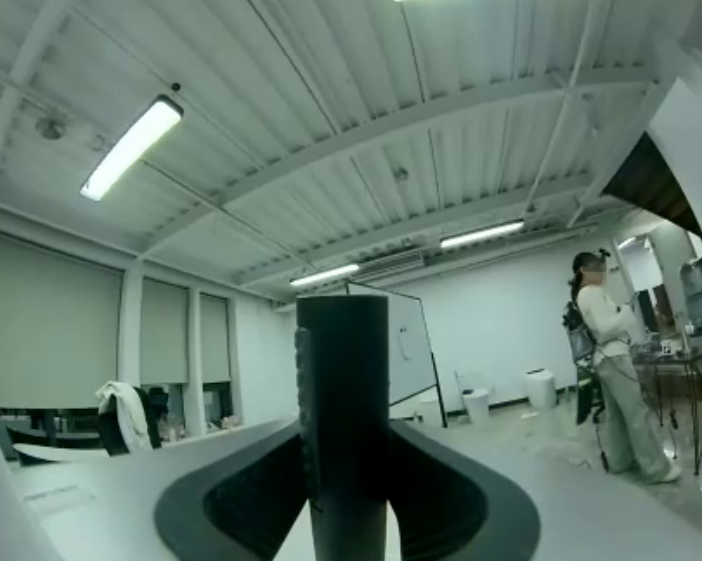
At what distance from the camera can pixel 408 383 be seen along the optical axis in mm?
2003

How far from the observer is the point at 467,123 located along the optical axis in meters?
2.009

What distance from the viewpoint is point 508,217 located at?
3.597 meters

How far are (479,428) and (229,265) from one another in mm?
4358

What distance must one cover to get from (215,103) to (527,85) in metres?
2.254

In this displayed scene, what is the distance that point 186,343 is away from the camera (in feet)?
11.071

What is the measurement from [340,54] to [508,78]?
1.274 metres

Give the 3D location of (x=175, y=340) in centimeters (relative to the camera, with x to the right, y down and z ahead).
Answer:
(-245.5, 81.4, 323.5)

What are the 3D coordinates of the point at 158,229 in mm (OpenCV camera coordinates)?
(-2256, -624, 2685)

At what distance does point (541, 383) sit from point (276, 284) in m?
4.665

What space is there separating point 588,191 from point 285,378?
5857mm

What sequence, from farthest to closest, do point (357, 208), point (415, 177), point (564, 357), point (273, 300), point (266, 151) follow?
1. point (273, 300)
2. point (564, 357)
3. point (357, 208)
4. point (415, 177)
5. point (266, 151)

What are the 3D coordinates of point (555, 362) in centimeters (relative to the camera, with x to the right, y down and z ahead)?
(333.0, 130.4, 351.1)

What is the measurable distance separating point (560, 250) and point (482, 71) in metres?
3.717

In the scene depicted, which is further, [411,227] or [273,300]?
[273,300]

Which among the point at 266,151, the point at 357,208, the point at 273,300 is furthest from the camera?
the point at 273,300

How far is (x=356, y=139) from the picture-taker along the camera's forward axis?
6.258 ft

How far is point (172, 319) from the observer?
3282mm

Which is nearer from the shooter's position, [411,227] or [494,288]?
[411,227]

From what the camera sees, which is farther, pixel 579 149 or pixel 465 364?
pixel 465 364

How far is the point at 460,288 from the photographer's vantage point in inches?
173.86

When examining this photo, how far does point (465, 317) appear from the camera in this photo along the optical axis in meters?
4.265

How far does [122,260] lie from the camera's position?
2672mm
